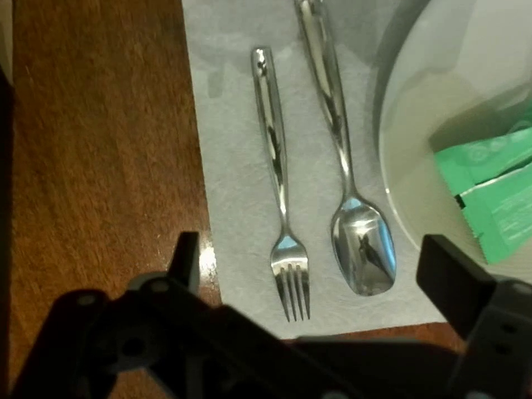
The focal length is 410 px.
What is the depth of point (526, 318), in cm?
9.5
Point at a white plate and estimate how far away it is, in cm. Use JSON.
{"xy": [409, 162], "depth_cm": 25.0}
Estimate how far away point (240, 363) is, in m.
0.081
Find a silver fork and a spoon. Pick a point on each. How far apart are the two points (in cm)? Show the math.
Silver fork: pixel (271, 123), depth ≈ 26.0 cm
Spoon: pixel (362, 246), depth ≈ 27.0 cm
Offset across the image ≈ 10.0 cm
Depth offset = 27.0 − 26.0 = 1.0 cm
Total distance = √(offset across the image² + depth offset²) = √(10.0² + 1.0²) = 10.0 cm
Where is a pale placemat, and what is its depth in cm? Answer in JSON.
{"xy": [233, 195], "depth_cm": 27.6}
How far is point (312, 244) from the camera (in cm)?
28.4
